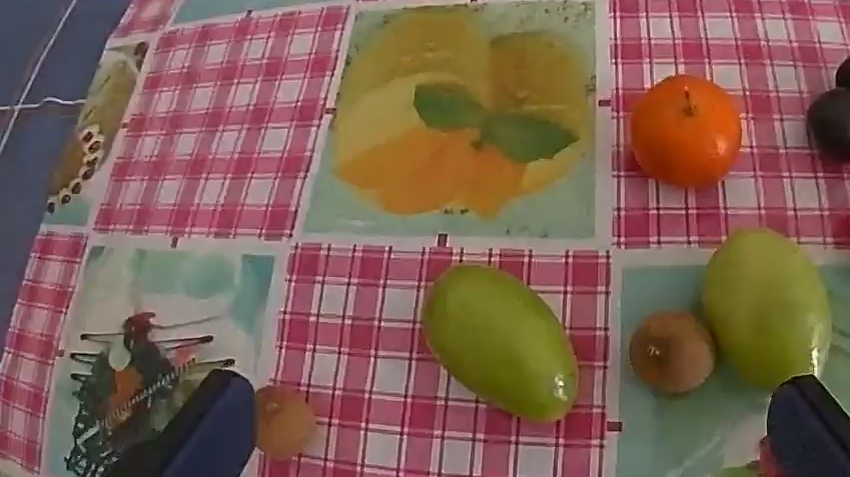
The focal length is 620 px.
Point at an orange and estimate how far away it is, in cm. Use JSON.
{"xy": [683, 125], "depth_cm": 19.3}
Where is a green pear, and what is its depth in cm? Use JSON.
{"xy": [766, 305], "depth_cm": 16.3}
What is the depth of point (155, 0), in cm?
31.7
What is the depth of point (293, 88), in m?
0.267
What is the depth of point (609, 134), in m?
0.232
